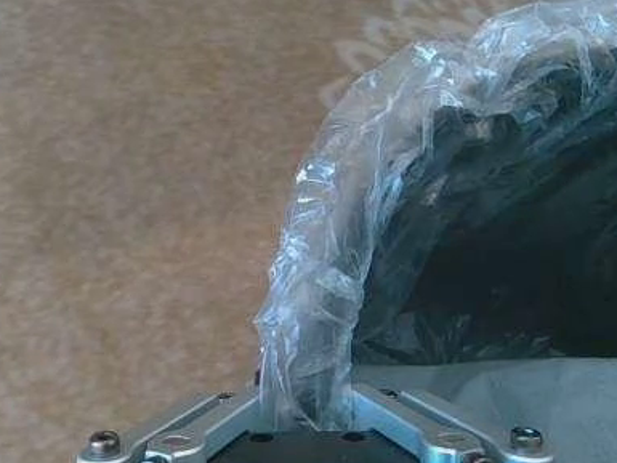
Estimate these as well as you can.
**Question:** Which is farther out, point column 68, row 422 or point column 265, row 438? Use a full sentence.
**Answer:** Between point column 68, row 422 and point column 265, row 438, the greater distance from the camera belongs to point column 68, row 422.

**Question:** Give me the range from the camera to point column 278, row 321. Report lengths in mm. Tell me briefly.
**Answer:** Point column 278, row 321 is at a depth of 157 millimeters.

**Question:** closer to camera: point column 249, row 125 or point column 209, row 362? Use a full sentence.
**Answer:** Comparing point column 249, row 125 and point column 209, row 362, the smaller distance from the camera belongs to point column 209, row 362.

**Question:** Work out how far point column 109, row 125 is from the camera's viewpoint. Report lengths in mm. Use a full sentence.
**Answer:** The estimated depth of point column 109, row 125 from the camera is 503 millimeters.

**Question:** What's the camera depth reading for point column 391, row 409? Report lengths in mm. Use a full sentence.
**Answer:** The camera sees point column 391, row 409 at a depth of 146 millimeters.

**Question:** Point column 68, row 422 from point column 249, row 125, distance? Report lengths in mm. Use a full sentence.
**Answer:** The distance separating point column 68, row 422 and point column 249, row 125 is roughly 274 millimeters.

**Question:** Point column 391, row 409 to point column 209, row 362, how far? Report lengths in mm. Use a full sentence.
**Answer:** The direct distance between point column 391, row 409 and point column 209, row 362 works out to 315 millimeters.

